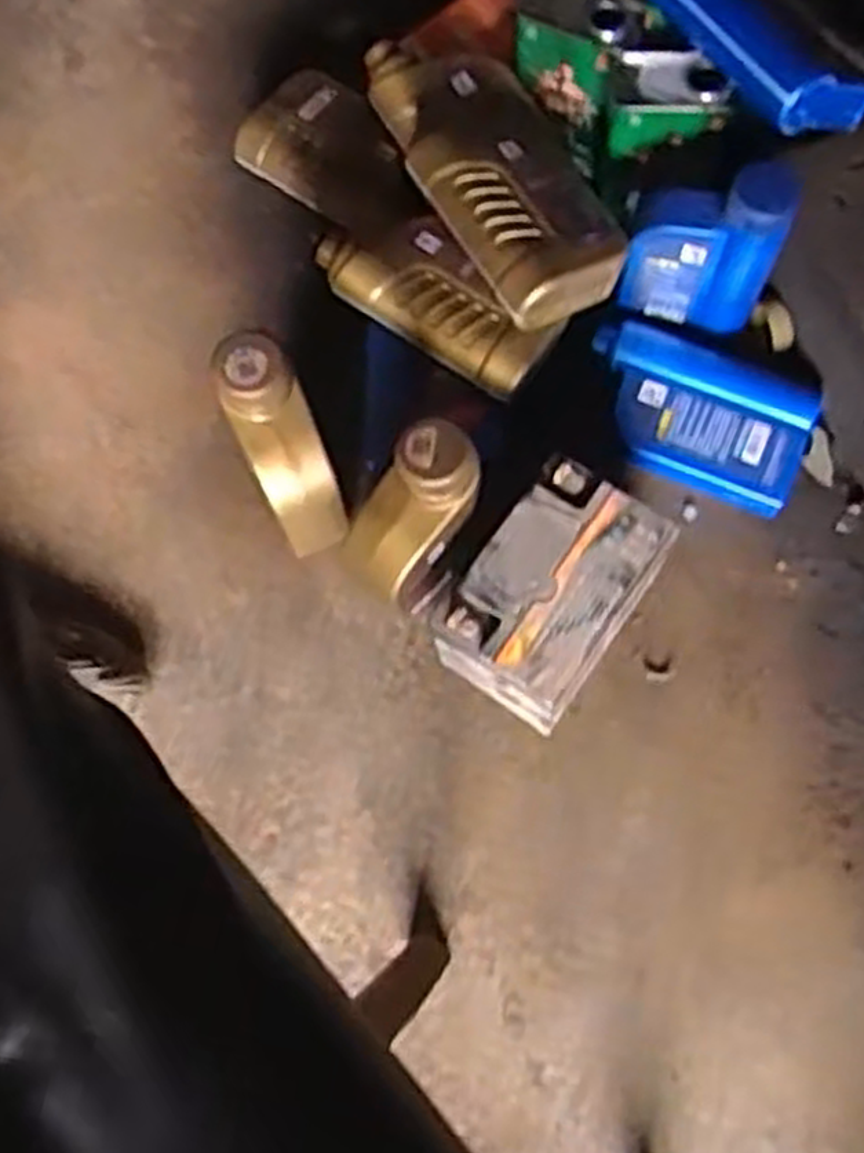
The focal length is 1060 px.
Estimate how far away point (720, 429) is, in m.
0.984
